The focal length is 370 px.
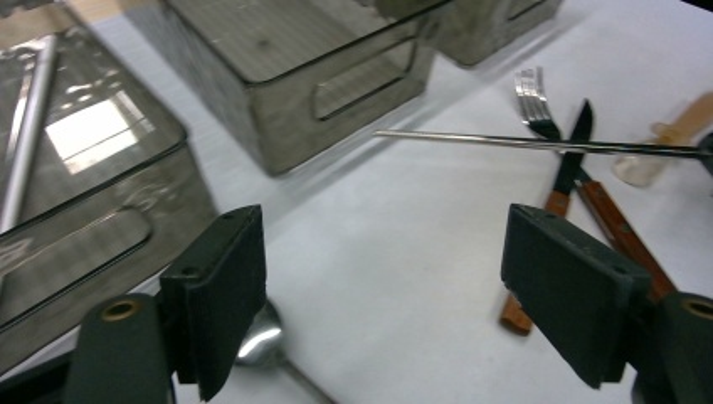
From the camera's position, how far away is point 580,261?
0.242 ft

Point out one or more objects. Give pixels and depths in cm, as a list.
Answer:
- spoon (256, 342): 18.0 cm

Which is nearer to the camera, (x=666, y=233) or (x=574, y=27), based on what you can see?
(x=666, y=233)

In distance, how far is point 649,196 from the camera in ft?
0.813

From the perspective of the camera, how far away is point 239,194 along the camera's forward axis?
0.232 metres

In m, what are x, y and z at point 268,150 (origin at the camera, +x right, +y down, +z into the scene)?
(-0.052, -0.031, 0.217)

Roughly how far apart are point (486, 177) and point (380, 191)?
0.245ft

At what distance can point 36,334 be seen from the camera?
0.537 feet

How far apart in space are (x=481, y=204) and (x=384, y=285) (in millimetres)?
86

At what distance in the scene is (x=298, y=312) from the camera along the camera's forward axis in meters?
0.193

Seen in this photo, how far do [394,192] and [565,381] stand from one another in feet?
0.451

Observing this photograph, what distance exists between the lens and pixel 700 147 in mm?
206

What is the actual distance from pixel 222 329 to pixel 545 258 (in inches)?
2.85

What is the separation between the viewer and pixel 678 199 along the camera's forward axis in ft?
0.812

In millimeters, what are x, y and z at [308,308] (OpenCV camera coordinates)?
(-25, 56, 194)

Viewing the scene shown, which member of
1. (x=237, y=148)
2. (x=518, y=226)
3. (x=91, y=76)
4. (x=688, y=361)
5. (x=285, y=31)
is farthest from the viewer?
(x=285, y=31)

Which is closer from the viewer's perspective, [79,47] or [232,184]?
[232,184]

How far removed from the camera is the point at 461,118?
280 mm
